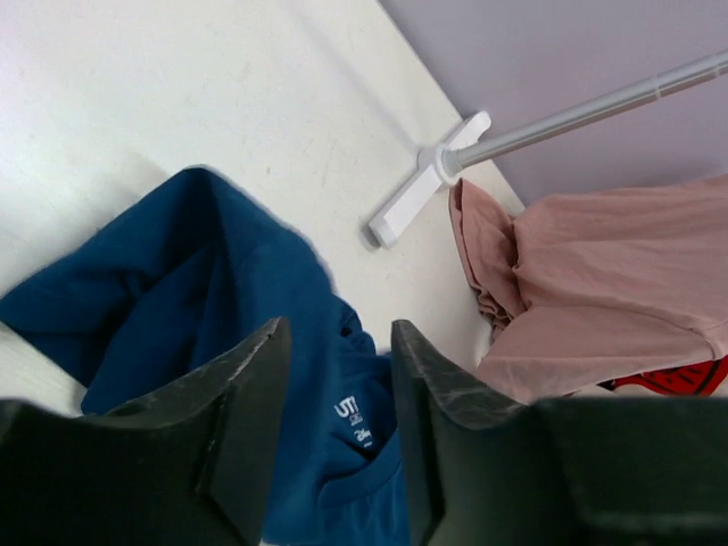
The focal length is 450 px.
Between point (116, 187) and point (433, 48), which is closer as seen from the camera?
point (116, 187)

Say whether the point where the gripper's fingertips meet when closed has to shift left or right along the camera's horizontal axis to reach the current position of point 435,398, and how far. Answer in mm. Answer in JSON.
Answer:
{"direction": "right", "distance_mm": 20}

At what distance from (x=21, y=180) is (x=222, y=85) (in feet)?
0.58

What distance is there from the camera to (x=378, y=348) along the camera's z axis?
43.5cm

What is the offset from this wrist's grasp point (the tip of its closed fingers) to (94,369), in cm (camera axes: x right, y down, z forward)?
(-14.6, 3.7, 10.9)

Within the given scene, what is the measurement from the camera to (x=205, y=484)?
0.07 m

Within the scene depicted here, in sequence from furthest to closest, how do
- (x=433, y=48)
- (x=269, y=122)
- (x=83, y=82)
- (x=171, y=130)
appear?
1. (x=433, y=48)
2. (x=269, y=122)
3. (x=171, y=130)
4. (x=83, y=82)

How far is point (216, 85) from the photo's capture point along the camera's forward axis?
370 millimetres

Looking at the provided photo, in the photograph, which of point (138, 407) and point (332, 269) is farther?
point (332, 269)

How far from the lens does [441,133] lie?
0.63 m

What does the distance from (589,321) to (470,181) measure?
11.14 inches

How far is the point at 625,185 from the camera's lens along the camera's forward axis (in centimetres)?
72.0

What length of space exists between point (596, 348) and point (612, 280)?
0.10 metres

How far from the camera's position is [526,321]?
0.53m

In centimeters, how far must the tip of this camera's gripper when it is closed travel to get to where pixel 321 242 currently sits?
27.1

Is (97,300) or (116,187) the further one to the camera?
(116,187)

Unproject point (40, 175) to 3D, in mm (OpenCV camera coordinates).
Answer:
(-187, -60, 263)

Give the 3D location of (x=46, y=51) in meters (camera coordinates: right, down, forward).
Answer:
(-0.197, -0.143, 0.281)

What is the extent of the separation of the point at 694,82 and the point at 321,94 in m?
0.35

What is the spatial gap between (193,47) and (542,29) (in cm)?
45.0

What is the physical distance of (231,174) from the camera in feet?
1.18

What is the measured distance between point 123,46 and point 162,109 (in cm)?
4.9

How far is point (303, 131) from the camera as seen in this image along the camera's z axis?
43.2 cm

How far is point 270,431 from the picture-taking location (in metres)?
0.11

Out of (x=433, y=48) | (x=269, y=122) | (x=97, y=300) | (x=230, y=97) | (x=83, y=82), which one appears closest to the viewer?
(x=97, y=300)

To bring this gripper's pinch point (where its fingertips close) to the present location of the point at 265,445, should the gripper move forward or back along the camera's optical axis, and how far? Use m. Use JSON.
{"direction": "back", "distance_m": 0.042}

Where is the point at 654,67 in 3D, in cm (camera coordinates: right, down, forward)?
(38.8, -27.2, 57.2)
